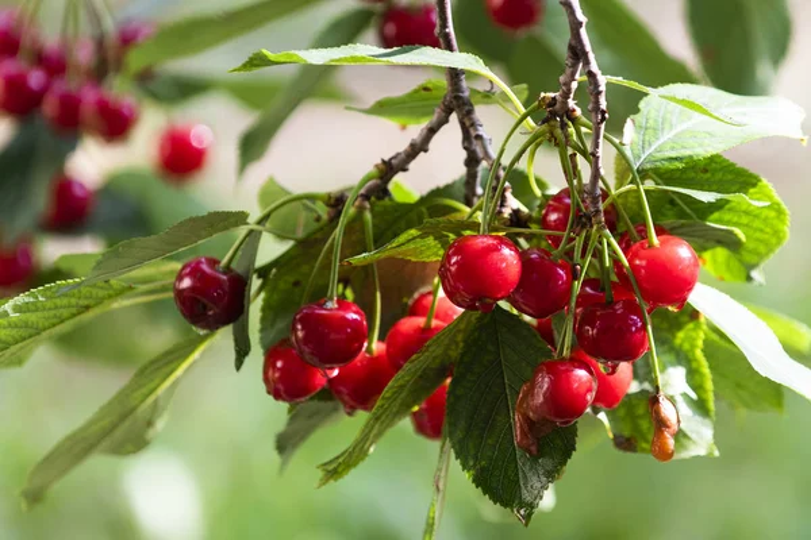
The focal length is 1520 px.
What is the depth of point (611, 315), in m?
0.346
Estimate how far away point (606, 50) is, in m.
0.571
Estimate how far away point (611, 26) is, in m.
0.569
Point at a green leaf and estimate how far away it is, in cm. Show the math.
Location: (494, 415)
Edges: (485, 315), (521, 520)
Apparent size = sqrt((521 - 485)**2 + (520 - 315)**2) = 208 px
Real size ~ 5.0 cm
Depth = focal length * real size / apparent size = 1520 * 5.0 / 208 = 36.5 cm
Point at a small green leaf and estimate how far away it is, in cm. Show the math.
Location: (115, 417)
Edges: (23, 498), (215, 334)
Apparent size = sqrt((215 - 23)**2 + (498 - 334)**2) = 253 px
Real size ~ 7.4 cm
Depth = focal length * real size / apparent size = 1520 * 7.4 / 253 = 44.5 cm
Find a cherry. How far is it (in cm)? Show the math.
Location: (480, 272)
Edges: (444, 289), (518, 251)
Apparent size = sqrt((518 - 444)**2 + (289 - 251)**2) = 83 px
Real size ~ 1.9 cm
Depth = focal length * real size / apparent size = 1520 * 1.9 / 83 = 34.8 cm
